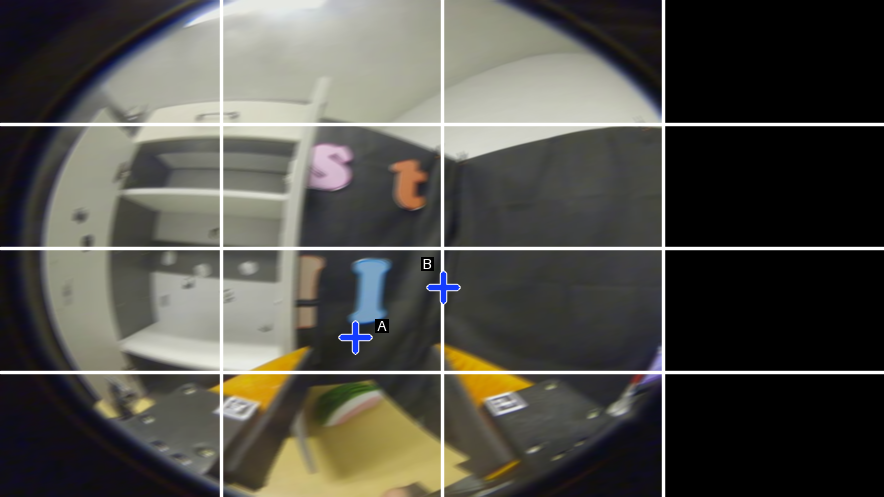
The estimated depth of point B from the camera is eighty centimetres.
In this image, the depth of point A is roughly seventy-three centimetres.
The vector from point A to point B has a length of forty-one centimetres.
